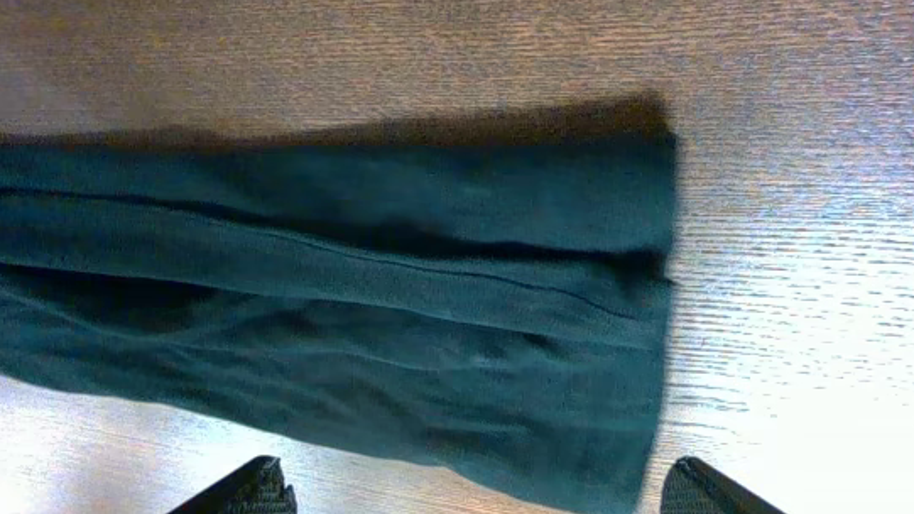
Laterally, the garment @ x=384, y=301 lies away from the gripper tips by 3.2cm left.
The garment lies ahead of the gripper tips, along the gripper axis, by 9.9cm.
